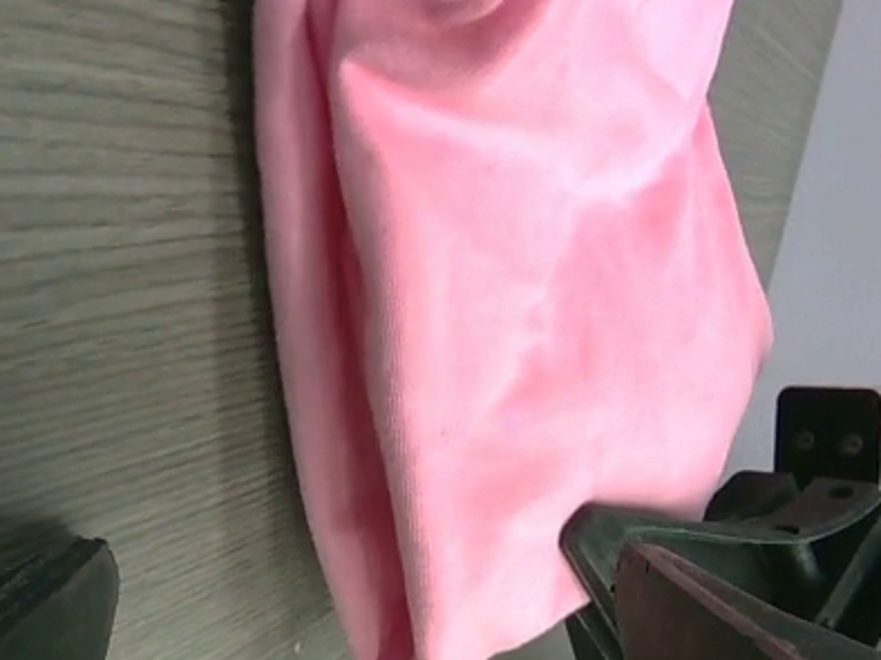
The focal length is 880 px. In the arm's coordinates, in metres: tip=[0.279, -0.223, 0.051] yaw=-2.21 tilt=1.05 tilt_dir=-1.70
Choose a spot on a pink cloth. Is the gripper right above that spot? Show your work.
Pink cloth: pixel (524, 321)
Going straight down, the gripper lands at: (182, 492)
Gap right in the image ≈ 0.073 m
Gap up in the image ≈ 0.022 m
Image right, in the arm's axes = (cos(yaw), sin(yaw)) = (cos(-2.21), sin(-2.21)) = (-0.597, -0.803)
Image up, in the arm's axes = (-sin(yaw), cos(yaw)) = (0.803, -0.597)
Move = gap right × image right + gap up × image up = 0.073 × (-0.597, -0.803) + 0.022 × (0.803, -0.597) = (-0.026, -0.072) m
New position = tip + move = (0.279, -0.223) + (-0.026, -0.072) = (0.253, -0.295) m
Length of the move = √((-0.026)² + (-0.072)²) = 0.077 m
Lined up (within 0.02 m)? 0.077 ≥ 0.02, so no
